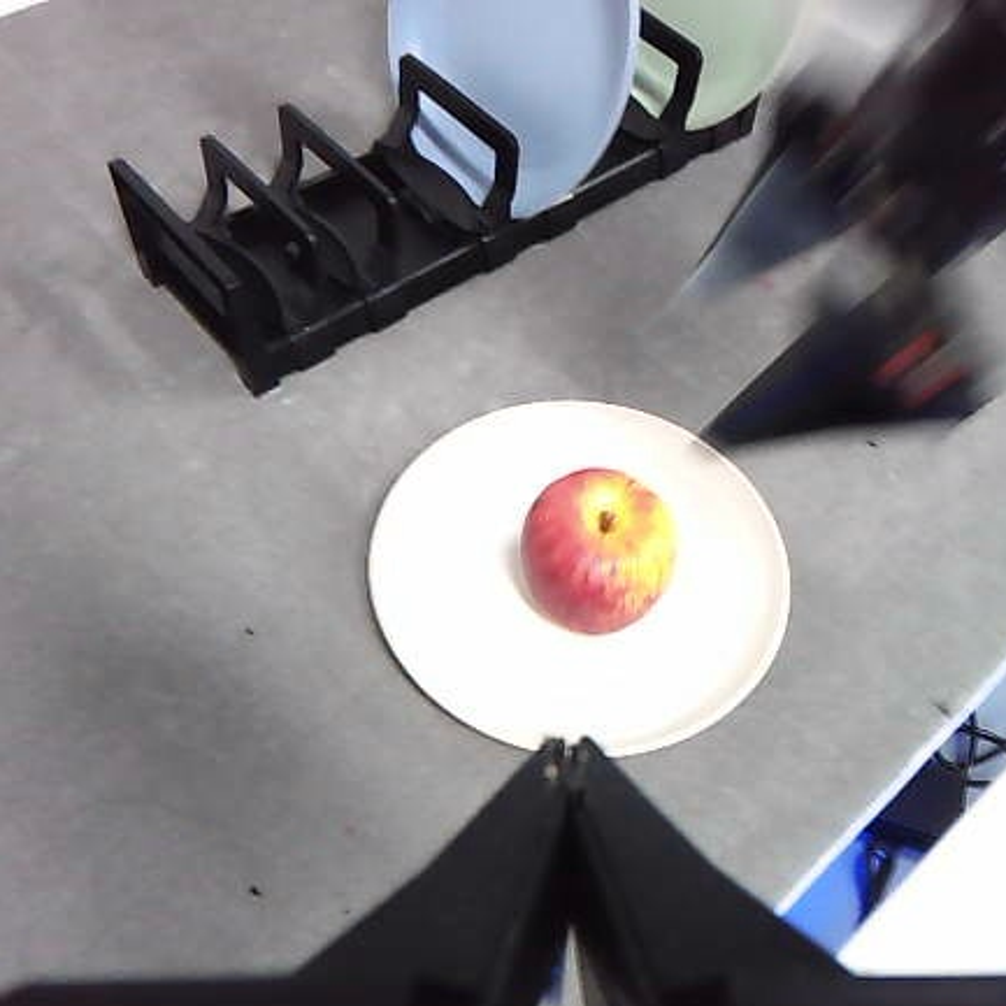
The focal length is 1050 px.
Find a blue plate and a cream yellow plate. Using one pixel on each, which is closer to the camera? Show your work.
Blue plate: pixel (507, 80), depth ≈ 62.7 cm
Cream yellow plate: pixel (461, 630), depth ≈ 49.6 cm
Compare the depths: 49.6 < 62.7
Closer to the camera: cream yellow plate
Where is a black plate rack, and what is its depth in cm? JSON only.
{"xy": [275, 259], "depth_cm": 60.4}
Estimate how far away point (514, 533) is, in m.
0.54
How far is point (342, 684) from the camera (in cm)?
48.7
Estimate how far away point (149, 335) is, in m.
0.59
